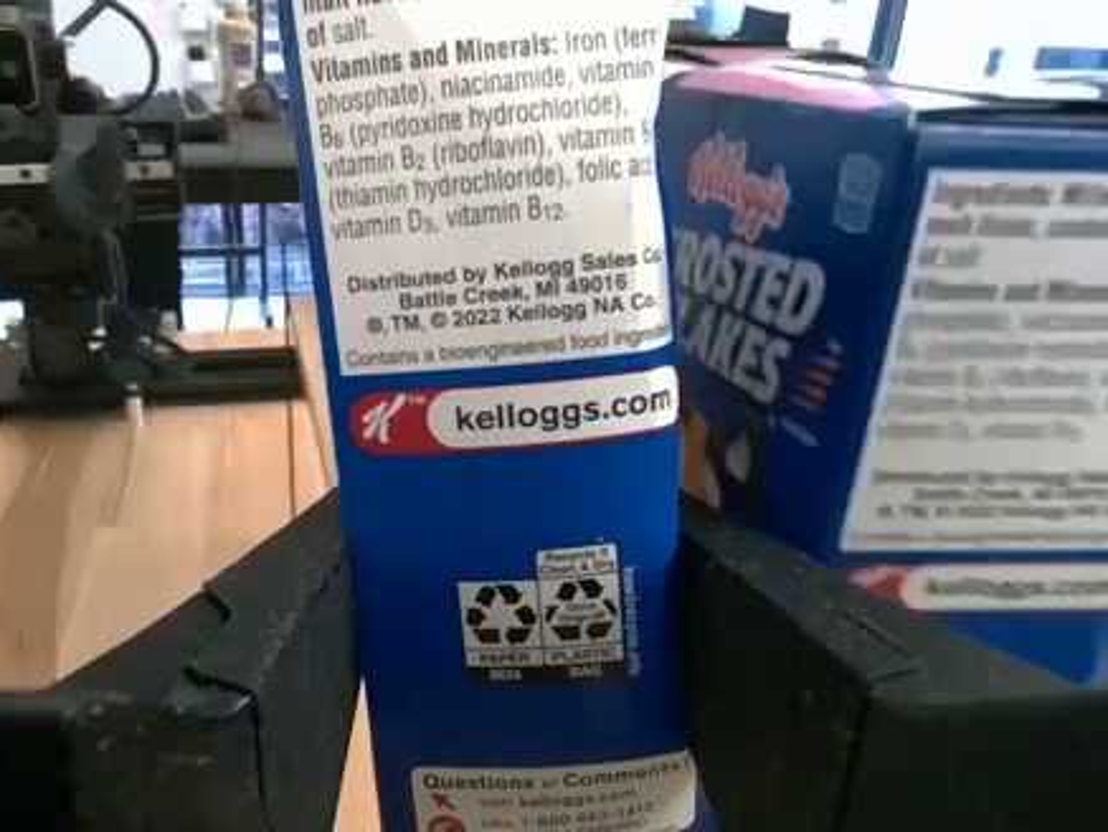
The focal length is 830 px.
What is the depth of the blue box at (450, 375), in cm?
8.4
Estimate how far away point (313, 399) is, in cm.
67.4
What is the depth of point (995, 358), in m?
0.086
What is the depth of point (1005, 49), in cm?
387.0
